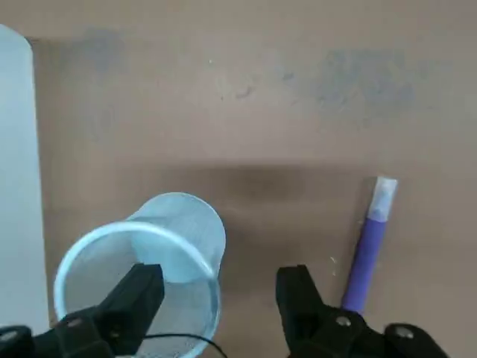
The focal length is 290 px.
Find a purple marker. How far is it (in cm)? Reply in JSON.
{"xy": [353, 301], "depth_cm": 24.5}
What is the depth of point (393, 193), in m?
0.236
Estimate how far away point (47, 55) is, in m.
0.226
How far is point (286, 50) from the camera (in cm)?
22.3
